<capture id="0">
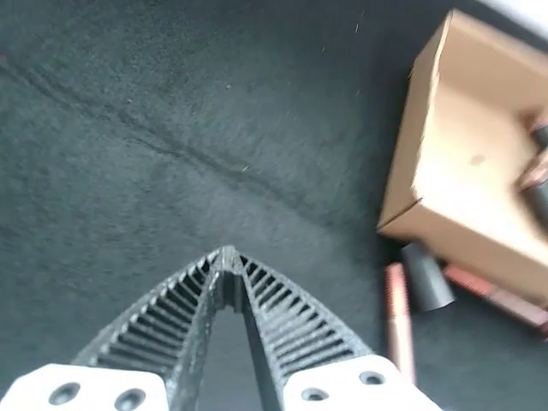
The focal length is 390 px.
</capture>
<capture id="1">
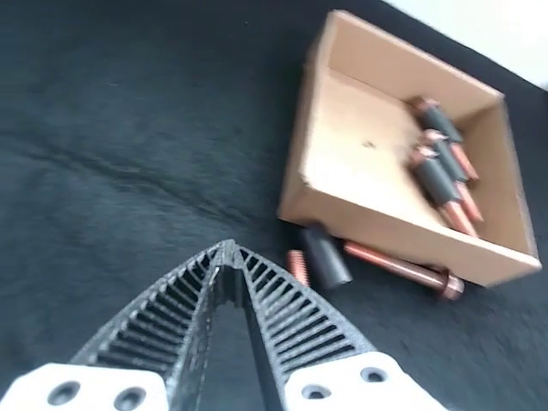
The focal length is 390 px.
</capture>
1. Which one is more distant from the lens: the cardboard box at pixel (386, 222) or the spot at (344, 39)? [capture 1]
The spot at (344, 39)
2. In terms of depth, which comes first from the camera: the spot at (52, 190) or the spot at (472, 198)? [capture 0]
The spot at (52, 190)
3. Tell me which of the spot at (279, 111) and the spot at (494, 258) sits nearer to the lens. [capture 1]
The spot at (494, 258)
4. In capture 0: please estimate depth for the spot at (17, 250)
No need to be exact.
8 inches
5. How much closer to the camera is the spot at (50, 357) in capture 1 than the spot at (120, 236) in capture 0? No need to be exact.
2 inches
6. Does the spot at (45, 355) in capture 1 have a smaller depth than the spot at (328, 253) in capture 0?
Yes
